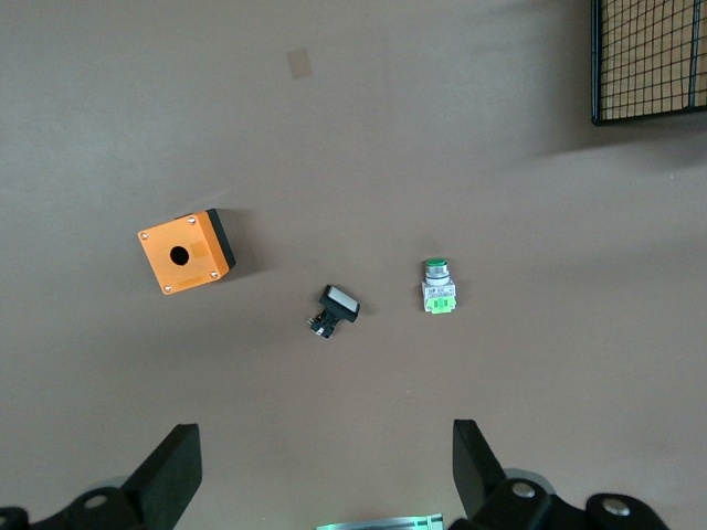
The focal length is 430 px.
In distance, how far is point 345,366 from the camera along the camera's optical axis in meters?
0.575

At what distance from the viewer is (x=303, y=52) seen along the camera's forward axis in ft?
1.558

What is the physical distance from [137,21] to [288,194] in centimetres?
24.9

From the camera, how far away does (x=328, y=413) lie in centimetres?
59.5

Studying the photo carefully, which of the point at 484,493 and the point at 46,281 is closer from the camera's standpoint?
the point at 484,493

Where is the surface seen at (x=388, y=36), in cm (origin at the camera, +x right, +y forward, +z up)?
(3.5, 47.0, 25.7)

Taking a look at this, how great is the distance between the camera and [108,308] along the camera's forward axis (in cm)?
55.7

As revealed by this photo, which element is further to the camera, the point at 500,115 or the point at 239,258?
the point at 239,258

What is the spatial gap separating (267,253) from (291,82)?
0.202 metres

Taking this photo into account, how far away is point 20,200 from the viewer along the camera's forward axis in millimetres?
521

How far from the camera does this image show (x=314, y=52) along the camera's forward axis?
475mm

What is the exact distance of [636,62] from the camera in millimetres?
467

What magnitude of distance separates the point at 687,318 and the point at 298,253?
1.670 feet

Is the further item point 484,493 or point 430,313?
point 430,313

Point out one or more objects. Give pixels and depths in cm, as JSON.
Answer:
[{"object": "green-capped white switch", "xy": [438, 286], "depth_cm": 51.6}, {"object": "orange box", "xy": [185, 253], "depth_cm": 48.8}]

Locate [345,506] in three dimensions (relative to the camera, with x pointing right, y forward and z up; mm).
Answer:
(-18, 636, -354)

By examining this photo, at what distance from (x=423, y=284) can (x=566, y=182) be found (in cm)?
20.8

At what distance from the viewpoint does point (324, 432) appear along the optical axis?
0.602 metres
